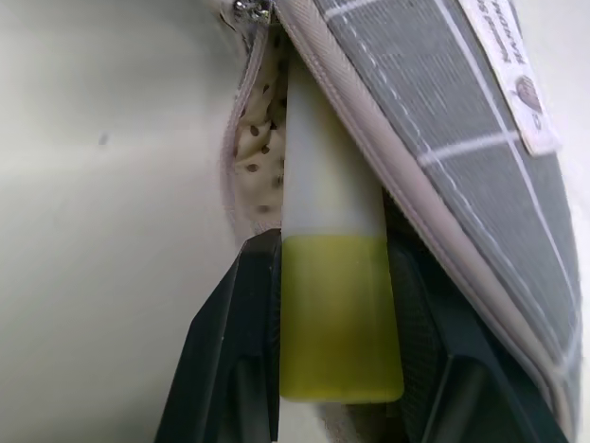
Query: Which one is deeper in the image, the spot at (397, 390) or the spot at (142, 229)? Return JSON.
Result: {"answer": "spot at (142, 229)"}
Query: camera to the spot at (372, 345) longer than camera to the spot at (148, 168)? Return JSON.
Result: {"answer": false}
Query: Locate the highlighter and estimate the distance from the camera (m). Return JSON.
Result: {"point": [330, 305], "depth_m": 0.08}
